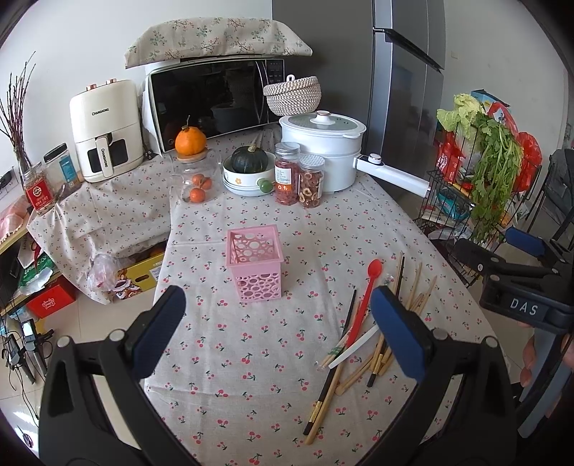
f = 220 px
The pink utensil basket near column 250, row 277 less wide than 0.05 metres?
no
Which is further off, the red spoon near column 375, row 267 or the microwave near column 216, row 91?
the microwave
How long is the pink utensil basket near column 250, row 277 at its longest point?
0.117 metres
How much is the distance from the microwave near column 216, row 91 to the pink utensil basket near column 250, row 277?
0.554 metres
